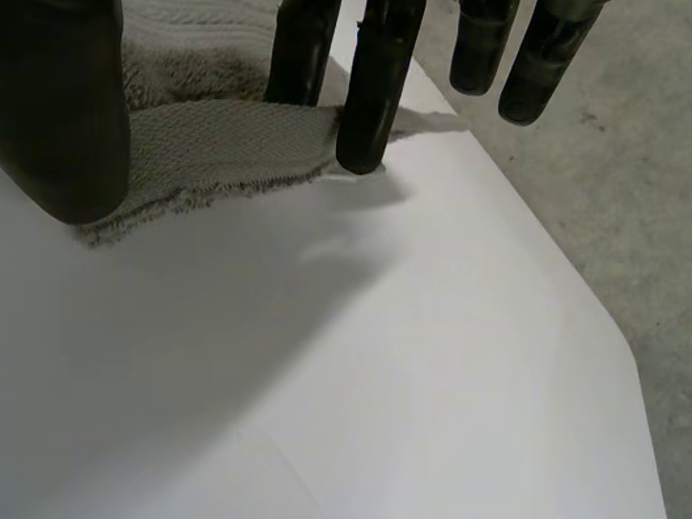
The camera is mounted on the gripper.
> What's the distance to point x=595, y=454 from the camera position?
322mm
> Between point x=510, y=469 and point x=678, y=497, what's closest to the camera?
point x=510, y=469
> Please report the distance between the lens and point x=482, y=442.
230mm
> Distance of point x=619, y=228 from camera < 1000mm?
yes
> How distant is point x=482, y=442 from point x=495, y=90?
475mm
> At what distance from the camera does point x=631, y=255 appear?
590mm
